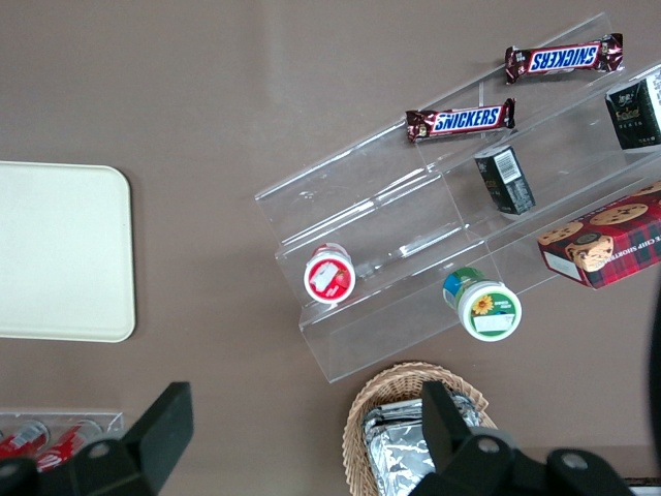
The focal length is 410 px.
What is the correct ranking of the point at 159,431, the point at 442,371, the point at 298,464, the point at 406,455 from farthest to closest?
the point at 298,464 → the point at 442,371 → the point at 406,455 → the point at 159,431

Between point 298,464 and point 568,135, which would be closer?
point 568,135

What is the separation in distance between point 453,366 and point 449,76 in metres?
0.408

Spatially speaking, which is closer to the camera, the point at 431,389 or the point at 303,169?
the point at 431,389

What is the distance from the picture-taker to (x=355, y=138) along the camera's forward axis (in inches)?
21.66

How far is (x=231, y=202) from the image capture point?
57.1 centimetres

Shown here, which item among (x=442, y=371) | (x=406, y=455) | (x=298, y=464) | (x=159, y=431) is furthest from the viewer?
(x=298, y=464)

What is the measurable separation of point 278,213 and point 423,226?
20.4 cm

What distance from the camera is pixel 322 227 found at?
1.863ft

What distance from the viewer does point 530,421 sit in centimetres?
62.6

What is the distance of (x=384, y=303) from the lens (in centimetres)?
58.1

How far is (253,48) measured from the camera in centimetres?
53.6

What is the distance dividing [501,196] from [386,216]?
0.536ft

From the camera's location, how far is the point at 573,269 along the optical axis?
1.185 feet

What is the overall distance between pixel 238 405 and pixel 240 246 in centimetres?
24.7

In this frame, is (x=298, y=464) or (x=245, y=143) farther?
(x=298, y=464)

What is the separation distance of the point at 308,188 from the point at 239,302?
19.5 cm

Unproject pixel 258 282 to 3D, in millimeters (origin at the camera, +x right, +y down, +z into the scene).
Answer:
(-113, 54, 592)

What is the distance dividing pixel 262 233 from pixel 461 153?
0.956ft

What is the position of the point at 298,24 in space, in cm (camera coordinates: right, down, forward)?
(-4.9, -28.5, 53.1)

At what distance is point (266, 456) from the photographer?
2.096ft

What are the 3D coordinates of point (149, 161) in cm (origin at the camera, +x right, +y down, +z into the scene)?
(-25.7, -11.4, 56.5)

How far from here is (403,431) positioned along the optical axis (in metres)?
0.544
